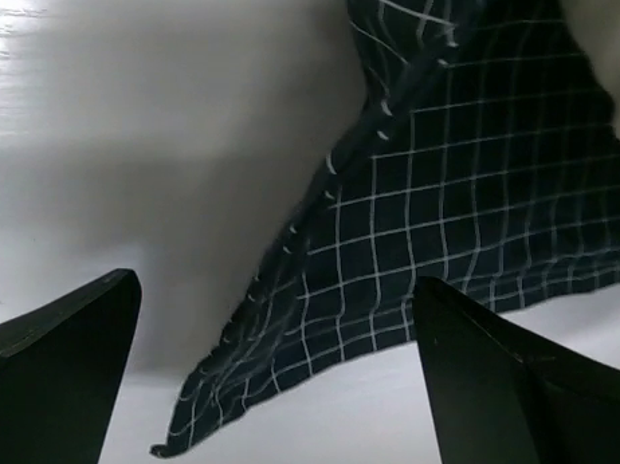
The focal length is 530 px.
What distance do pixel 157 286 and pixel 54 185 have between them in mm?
49

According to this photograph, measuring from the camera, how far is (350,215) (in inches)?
8.05

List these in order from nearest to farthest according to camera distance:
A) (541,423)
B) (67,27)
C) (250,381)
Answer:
(541,423)
(67,27)
(250,381)

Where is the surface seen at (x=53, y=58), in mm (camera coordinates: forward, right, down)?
(154, -77, -52)

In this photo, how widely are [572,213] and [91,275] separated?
208 mm

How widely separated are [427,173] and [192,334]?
11.0cm

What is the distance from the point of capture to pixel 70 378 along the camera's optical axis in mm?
105

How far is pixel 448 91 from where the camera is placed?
0.20 m

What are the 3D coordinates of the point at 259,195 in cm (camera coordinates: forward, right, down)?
(19.3, -1.9, -1.4)

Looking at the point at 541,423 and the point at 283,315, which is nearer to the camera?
the point at 541,423

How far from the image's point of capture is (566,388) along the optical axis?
7.2cm

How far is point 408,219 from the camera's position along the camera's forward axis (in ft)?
0.70

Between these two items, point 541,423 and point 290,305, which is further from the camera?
point 290,305

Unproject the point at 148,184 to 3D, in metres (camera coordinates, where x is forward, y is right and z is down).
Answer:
(0.176, -0.054, -0.016)

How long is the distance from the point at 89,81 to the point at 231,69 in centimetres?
4.6

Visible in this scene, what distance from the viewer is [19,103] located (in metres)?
0.15

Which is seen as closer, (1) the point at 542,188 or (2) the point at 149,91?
(2) the point at 149,91

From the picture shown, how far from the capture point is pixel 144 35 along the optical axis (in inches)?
6.38

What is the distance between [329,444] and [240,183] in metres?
0.13

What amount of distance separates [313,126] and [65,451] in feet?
0.43

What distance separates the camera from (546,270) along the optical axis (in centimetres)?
25.4

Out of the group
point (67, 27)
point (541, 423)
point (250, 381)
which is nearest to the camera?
point (541, 423)

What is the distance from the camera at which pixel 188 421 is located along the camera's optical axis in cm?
20.7
